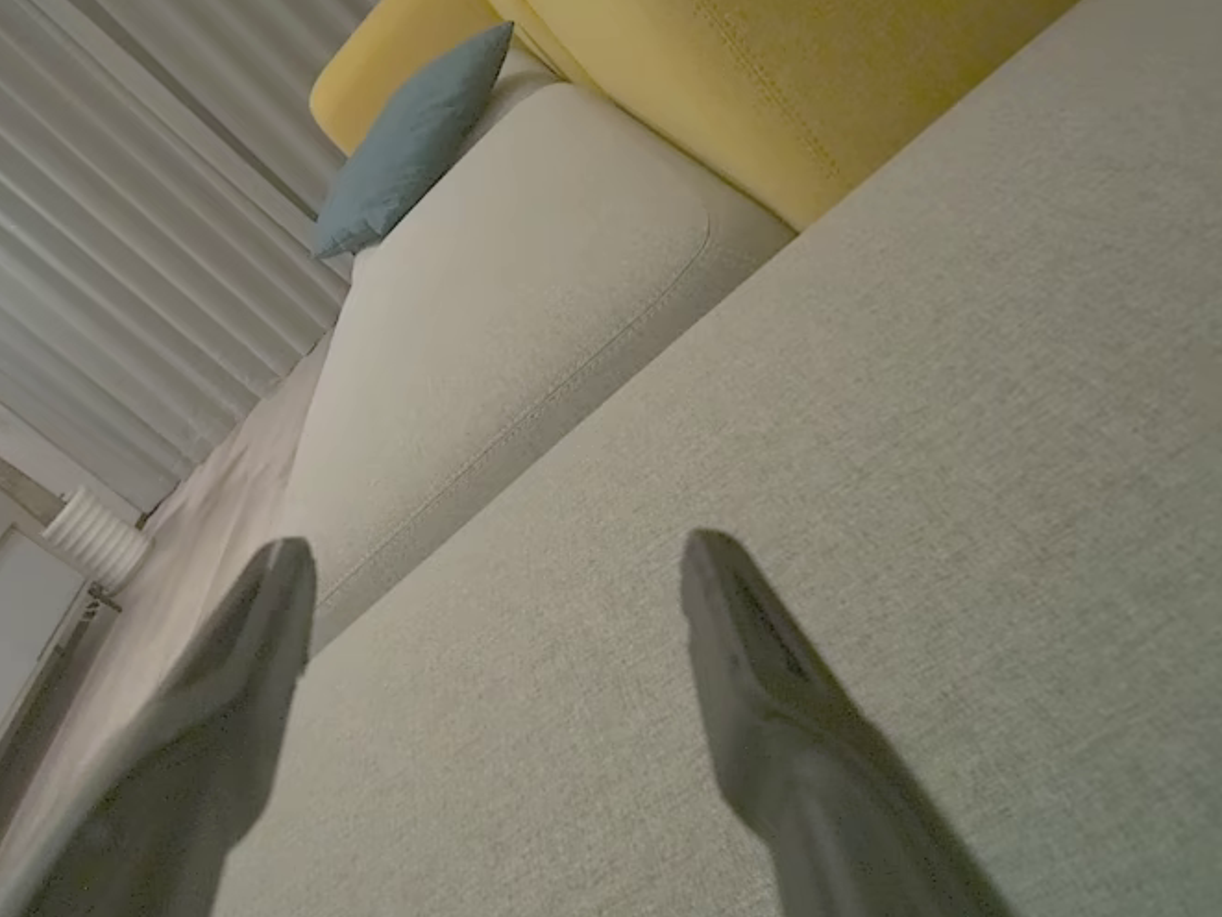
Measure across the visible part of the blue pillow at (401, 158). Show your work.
Actual size ≈ 51.1 cm
Endpoints: (336, 254), (490, 30)
Size in the image = √((490 − 336)² + (254 − 30)²) = 272 px
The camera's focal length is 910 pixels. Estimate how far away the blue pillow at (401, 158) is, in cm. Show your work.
Distance = focal length × actual size ÷ size in the image = 910 × 51.1 ÷ 272 = 171.0 cm
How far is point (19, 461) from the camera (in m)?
3.949
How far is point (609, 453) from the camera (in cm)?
41.6
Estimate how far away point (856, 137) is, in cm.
52.8
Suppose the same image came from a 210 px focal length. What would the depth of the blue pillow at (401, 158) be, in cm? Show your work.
Distance = focal length × actual size ÷ size in the image = 210 × 51.1 ÷ 272 = 39.5 cm
